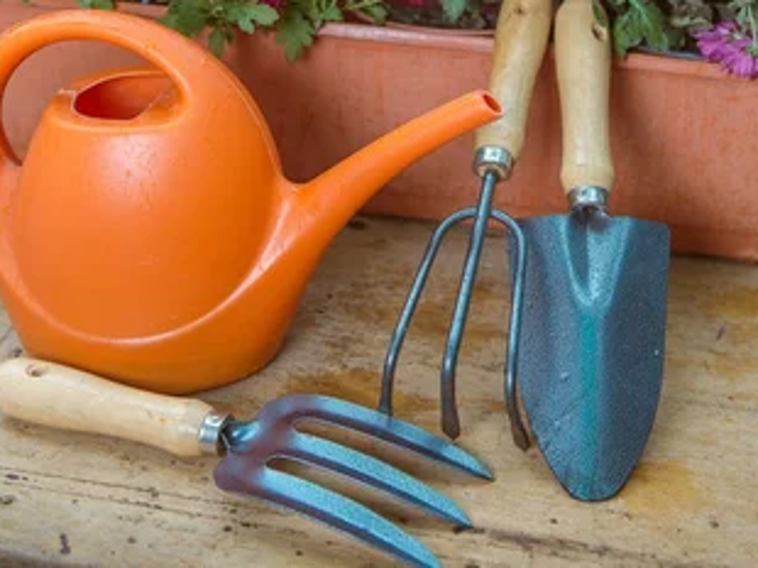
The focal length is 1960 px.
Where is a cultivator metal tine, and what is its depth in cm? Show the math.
Pixel: (463, 312)
Opposite edges: (451, 437), (487, 172)
Apparent span = √((487 − 451)² + (437 − 172)²) = 267 px
Actual span ≈ 14.7 cm
Distance = focal length × actual span ÷ apparent span = 1960 × 14.7 ÷ 267 = 107.9 cm
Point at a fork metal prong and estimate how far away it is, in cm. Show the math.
Pixel: (370, 427)
Opposite edges: (267, 405), (492, 473)
Apparent span = √((492 − 267)² + (473 − 405)²) = 235 px
Actual span ≈ 12.6 cm
Distance = focal length × actual span ÷ apparent span = 1960 × 12.6 ÷ 235 = 105.1 cm
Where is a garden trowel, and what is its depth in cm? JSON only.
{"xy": [590, 292], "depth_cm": 106.3}
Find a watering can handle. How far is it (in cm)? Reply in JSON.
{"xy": [18, 47], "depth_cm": 108.9}
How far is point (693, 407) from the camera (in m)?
1.110
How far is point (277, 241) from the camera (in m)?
1.098
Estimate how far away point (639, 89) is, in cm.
116.8
